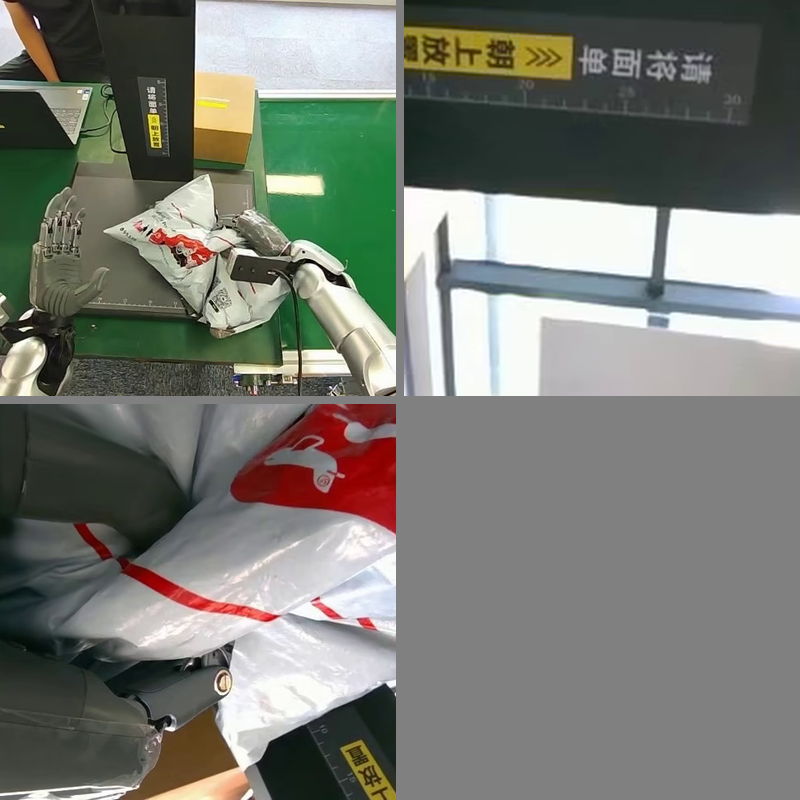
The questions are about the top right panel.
Looking through the camera, the spot at x=764, y=76 is about 13 in away.
The estimated depth of the spot at x=773, y=350 from the camera is 99 in.
The spot at x=597, y=185 is at a depth of 14 in.
The range from the camera to the spot at x=606, y=187 is 14 in.
distance from the spot at x=711, y=8 to the spot at x=773, y=350 is roughly 90 in
The distance between the camera and the spot at x=711, y=8 comes out to 12 in.
